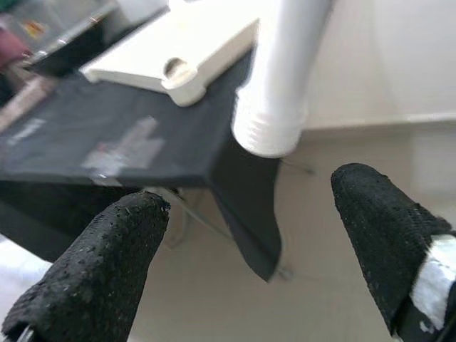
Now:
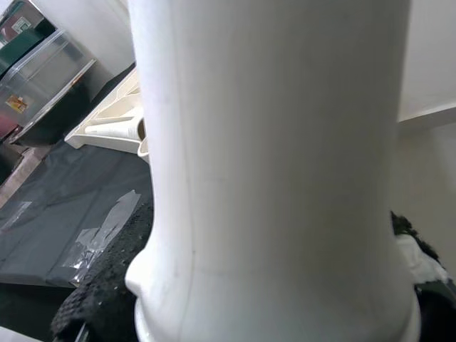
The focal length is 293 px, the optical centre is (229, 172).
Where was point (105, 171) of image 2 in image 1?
[123, 102]
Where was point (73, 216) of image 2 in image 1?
[91, 134]
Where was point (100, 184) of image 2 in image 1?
[118, 111]
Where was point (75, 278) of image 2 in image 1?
[100, 175]
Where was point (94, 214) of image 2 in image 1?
[113, 132]
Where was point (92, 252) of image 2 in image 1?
[112, 158]
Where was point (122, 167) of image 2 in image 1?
[140, 100]
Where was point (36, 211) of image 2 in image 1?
[50, 128]
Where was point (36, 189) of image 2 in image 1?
[47, 112]
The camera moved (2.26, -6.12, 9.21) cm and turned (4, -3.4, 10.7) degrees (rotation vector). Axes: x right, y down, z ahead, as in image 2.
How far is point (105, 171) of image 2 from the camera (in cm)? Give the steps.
Match in image 1: (123, 102)
Lens distortion: small
With the camera's turn undone = (123, 102) rotated by (-4, 3.4, -10.7) degrees = (134, 143)
Shift in x = 134 - 105 = 29 px
Pixels from centre = 134 - 229 = -95 px
Depth = (focal length * move right - pixels from centre * move ahead) / shift = (293 * 2.26 - (-95) * 9.21) / 29 = (662.18 - (-874.95)) / 29 = 1537.13 / 29 = 53.0 cm
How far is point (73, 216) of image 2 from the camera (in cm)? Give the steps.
Match in image 1: (91, 134)
Lens distortion: small
With the camera's turn undone = (91, 134) rotated by (-4, 3.4, -10.7) degrees = (109, 179)
Shift in y = 179 - 216 = -37 px
Pixels from centre = 179 - 172 = 7 px
Depth = (focal length * move down - pixels from centre * move ahead) / shift = (293 * (-6.12) - 7 * 9.21) / (-37) = (-1793.16 - 64.47) / (-37) = -1857.63 / (-37) = 50.2 cm
